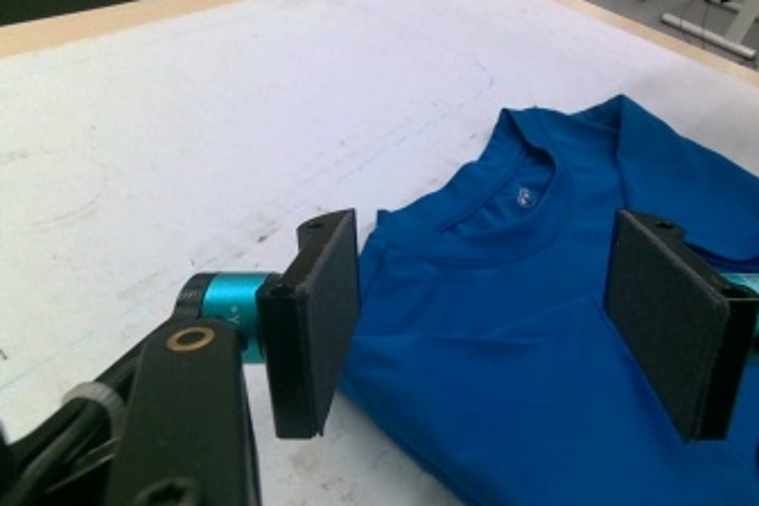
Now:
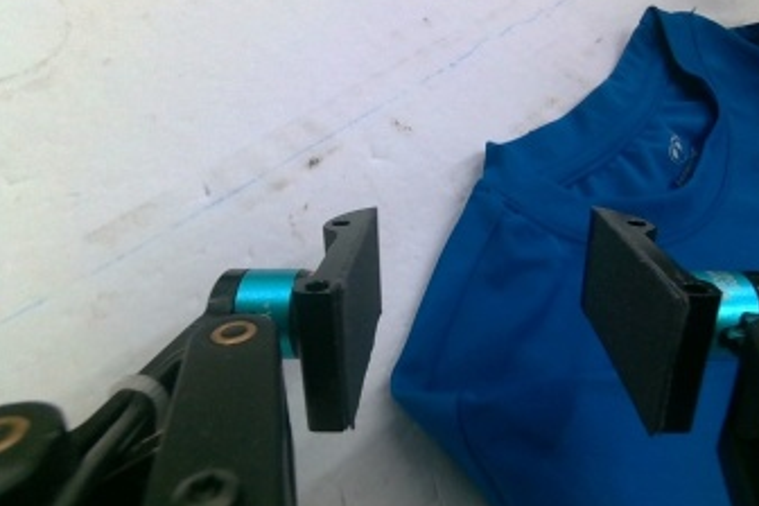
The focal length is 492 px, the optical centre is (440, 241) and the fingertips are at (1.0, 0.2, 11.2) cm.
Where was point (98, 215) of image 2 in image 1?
[125, 283]
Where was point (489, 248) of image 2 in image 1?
[377, 274]
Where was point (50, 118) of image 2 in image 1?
[96, 232]
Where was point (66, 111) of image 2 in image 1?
[106, 227]
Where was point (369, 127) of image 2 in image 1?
[300, 213]
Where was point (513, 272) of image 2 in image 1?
[396, 288]
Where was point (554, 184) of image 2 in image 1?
[431, 231]
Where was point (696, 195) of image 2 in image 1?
[539, 227]
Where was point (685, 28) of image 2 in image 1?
[532, 118]
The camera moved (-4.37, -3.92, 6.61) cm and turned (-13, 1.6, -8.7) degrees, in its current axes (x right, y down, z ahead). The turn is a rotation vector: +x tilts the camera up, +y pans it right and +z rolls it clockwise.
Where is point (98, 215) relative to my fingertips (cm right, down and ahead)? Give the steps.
Same point in image 1: (125, 283)
Lens distortion: small
Without the rotation = (125, 283) rotated by (13, -1.6, 8.7) degrees = (105, 120)
Parallax in y = 120 − 215 = -95 px
Pixels from centre = 120 − 241 = -121 px
Depth = (focal length × move down − pixels from centre × move ahead) / parallax = (492 × (-3.92) − (-121) × 6.61) / (-95) = (-1928.64 − (-799.81)) / (-95) = -1128.83 / (-95) = 11.9 cm
Right of the camera = (x − centre x) × depth / focal length = (98 − 440) × 11.9 / 492 = -8.3 cm
Down from the camera = (y − centre y) × depth / focal length = (215 − 241) × 11.9 / 492 = -0.6 cm
From the fingertips = (right, down, depth) − fingertips = (-8.3, -0.6, 11.9) − (1.0, 0.2, 11.2) = (-9.3, -0.8, 0.7) cm
Between the fingers? no
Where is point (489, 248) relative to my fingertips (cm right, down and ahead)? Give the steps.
Same point in image 1: (377, 274)
Lens distortion: small
Without the rotation = (377, 274) rotated by (13, -1.6, 8.7) degrees = (366, 151)
Parallax in x = 366 − 489 = -123 px
Pixels from centre = 366 − 440 = -74 px
Depth = (focal length × move right − pixels from centre × move ahead) / parallax = (492 × (-4.37) − (-74) × 6.61) / (-123) = (-2150.04 − (-489.14)) / (-123) = -1660.9 / (-123) = 13.5 cm
Right of the camera = (x − centre x) × depth / focal length = (489 − 440) × 13.5 / 492 = 1.3 cm
Down from the camera = (y − centre y) × depth / focal length = (248 − 241) × 13.5 / 492 = 0.2 cm
From the fingertips = (right, down, depth) − fingertips = (1.3, 0.2, 13.5) − (1.0, 0.2, 11.2) = (0.3, 0.0, 2.3) cm
Between the fingers? no
